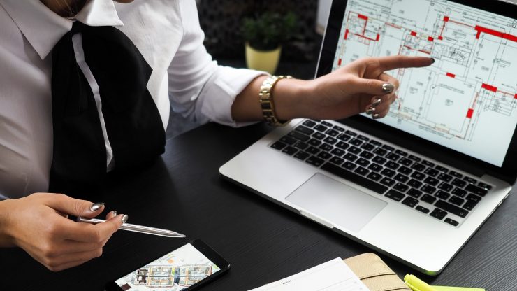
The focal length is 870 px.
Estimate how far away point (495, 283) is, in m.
0.922
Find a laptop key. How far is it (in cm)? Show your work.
Position in the image: (354, 177)
Opposite edges: (324, 164), (385, 191)
Span in pixels = sqrt((385 - 324)**2 + (191 - 164)**2) = 67 px
Physical span ~ 8.1 cm
Depth = focal length * physical span / span in pixels = 870 * 8.1 / 67 = 105.2 cm
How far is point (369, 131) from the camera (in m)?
1.134
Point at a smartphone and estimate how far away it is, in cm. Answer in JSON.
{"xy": [165, 278], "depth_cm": 92.6}
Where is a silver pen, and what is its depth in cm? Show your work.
Position in the image: (137, 229)
Opposite edges: (77, 217), (184, 236)
Span in pixels = sqrt((184 - 77)**2 + (236 - 217)**2) = 109 px
Physical span ~ 11.8 cm
Depth = focal length * physical span / span in pixels = 870 * 11.8 / 109 = 94.2 cm
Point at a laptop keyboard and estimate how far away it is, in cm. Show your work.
Position in the image: (386, 171)
Opposite edges: (287, 135), (476, 204)
Span in pixels = sqrt((476 - 287)**2 + (204 - 135)**2) = 201 px
Physical span ~ 24.8 cm
Depth = focal length * physical span / span in pixels = 870 * 24.8 / 201 = 107.3 cm
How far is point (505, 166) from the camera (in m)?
1.021
